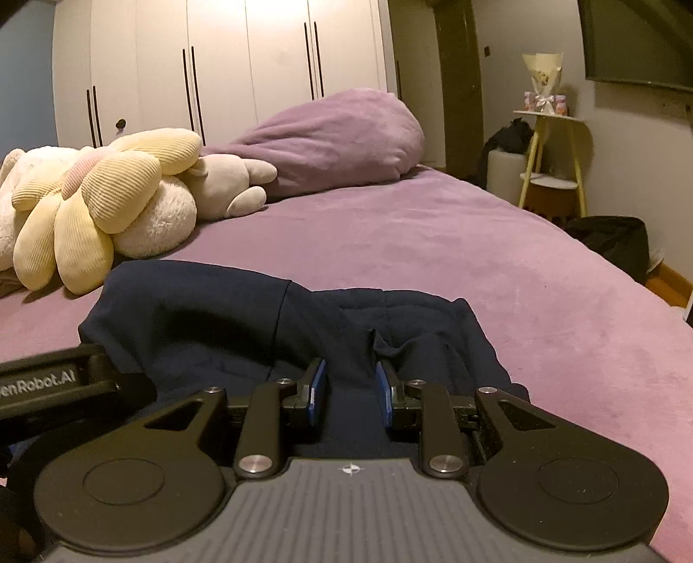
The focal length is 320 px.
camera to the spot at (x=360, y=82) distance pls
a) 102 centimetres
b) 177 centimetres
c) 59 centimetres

b) 177 centimetres

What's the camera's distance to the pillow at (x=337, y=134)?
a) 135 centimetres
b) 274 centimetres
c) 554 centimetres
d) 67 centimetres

d) 67 centimetres

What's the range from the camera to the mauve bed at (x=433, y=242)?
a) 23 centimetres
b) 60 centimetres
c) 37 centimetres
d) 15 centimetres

c) 37 centimetres

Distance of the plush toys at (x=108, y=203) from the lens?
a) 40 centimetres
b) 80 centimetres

a) 40 centimetres

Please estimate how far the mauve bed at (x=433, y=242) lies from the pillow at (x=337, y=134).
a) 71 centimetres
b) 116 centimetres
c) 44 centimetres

c) 44 centimetres

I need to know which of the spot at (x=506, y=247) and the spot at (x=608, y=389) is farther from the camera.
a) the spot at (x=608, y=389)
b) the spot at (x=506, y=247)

b) the spot at (x=506, y=247)

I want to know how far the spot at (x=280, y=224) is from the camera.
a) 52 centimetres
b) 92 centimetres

a) 52 centimetres

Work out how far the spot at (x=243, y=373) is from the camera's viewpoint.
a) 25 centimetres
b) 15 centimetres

b) 15 centimetres

